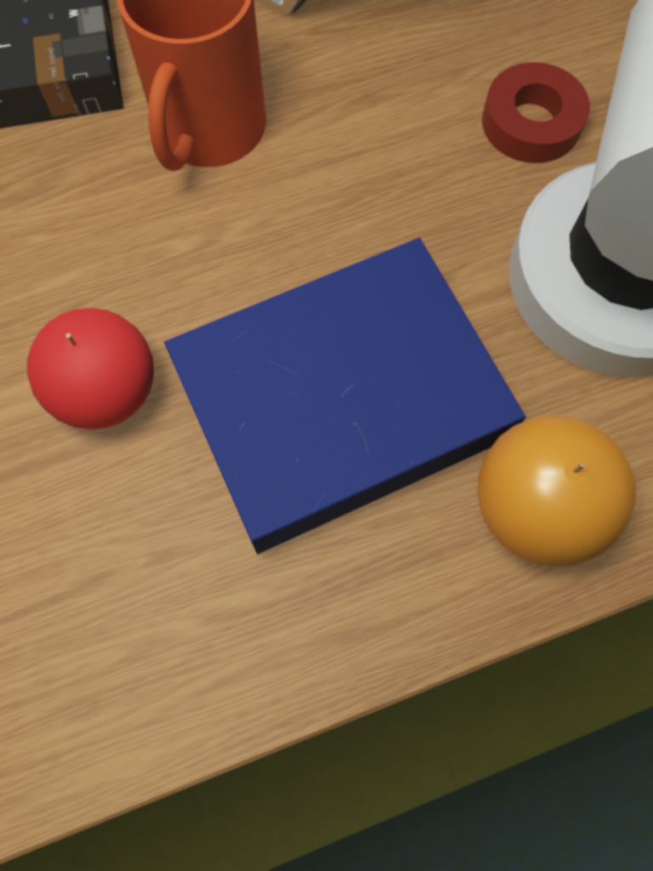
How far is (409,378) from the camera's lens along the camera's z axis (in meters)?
0.420

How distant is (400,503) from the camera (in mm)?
435

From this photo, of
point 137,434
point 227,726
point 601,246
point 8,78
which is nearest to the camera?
point 601,246

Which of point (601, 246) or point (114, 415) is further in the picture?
point (114, 415)

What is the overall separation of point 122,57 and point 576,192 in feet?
1.096

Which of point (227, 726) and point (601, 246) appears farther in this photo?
point (227, 726)

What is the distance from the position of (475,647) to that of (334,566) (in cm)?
8.8

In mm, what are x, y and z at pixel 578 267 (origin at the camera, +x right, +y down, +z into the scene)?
(147, -98, 442)

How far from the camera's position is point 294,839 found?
0.976 meters

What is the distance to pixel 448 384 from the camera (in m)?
0.418

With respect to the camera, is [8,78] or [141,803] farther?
[8,78]

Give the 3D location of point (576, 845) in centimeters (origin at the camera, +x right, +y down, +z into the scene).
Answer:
(18.9, 31.0, 57.2)

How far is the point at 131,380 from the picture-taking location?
409 mm

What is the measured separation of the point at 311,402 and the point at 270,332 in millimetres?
49

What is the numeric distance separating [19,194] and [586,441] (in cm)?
39.3

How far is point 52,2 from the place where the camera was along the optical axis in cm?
51.7

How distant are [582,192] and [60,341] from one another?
1.049 ft

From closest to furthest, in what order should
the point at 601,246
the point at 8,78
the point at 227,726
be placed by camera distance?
1. the point at 601,246
2. the point at 227,726
3. the point at 8,78

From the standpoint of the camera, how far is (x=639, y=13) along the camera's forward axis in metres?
0.359

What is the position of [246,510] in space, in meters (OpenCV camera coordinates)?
(-0.042, 0.039, 0.395)

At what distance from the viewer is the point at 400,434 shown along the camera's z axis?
40.9cm

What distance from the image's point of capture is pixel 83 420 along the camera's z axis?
1.347 feet

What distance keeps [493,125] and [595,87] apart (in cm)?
9.3
